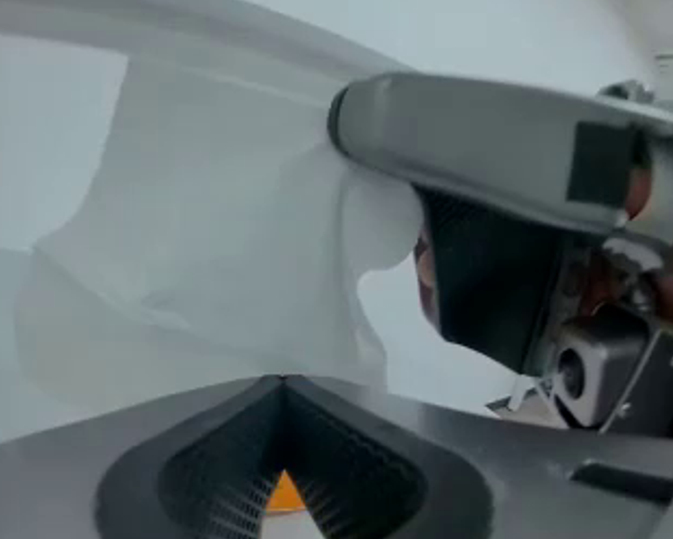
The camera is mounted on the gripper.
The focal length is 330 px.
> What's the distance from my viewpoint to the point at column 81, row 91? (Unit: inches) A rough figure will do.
24 in
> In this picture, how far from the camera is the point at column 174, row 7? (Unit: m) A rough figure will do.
0.63 m
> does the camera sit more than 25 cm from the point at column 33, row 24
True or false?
True
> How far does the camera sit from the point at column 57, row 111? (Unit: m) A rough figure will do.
0.59 m
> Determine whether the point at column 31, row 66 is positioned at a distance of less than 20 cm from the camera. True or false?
False
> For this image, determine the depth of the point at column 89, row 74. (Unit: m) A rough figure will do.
0.60 m
